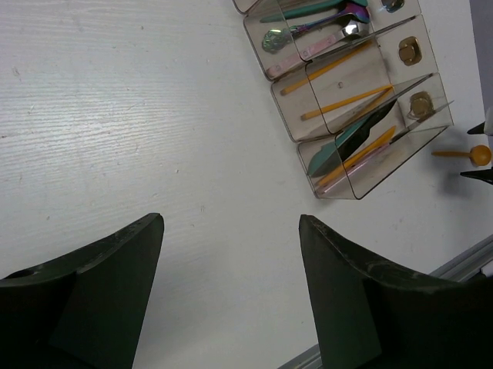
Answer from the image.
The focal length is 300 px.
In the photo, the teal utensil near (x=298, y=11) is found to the right of the gripper.
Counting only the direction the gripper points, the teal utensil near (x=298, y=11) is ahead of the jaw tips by thirteen inches.
